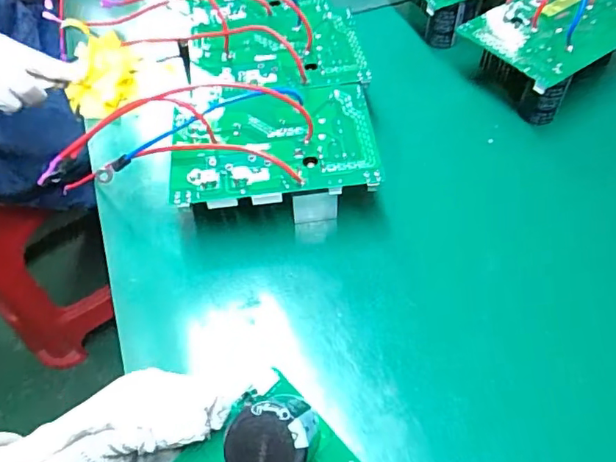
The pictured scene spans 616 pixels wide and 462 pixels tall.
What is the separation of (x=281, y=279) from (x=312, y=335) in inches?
2.05

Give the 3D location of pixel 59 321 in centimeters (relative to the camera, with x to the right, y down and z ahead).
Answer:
(-48.2, 17.6, 101.9)

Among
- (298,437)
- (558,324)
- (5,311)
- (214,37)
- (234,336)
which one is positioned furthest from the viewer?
(5,311)

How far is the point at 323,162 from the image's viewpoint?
0.398 metres

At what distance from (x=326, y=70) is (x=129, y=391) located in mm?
311

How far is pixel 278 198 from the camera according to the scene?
38.6cm

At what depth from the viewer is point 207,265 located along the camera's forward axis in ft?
1.355

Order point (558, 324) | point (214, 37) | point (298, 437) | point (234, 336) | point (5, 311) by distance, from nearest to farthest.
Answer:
point (298, 437) < point (234, 336) < point (558, 324) < point (214, 37) < point (5, 311)

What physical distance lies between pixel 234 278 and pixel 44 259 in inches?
40.40

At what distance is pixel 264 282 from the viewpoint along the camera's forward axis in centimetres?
40.2

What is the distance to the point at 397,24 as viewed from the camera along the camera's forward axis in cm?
60.2

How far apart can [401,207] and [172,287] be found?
204 mm

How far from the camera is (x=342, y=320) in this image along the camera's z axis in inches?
14.99

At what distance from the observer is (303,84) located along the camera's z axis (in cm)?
45.3

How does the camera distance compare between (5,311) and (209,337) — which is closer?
(209,337)

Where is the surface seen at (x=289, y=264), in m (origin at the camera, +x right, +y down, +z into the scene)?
(-0.015, 0.026, 0.411)

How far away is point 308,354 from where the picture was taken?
1.196 feet

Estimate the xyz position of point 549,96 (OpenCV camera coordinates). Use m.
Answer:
(0.211, -0.118, 0.459)

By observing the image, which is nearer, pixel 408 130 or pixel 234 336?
pixel 234 336

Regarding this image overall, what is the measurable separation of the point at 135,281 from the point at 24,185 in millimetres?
423

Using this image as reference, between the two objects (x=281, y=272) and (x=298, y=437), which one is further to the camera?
(x=281, y=272)

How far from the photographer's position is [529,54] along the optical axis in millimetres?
479
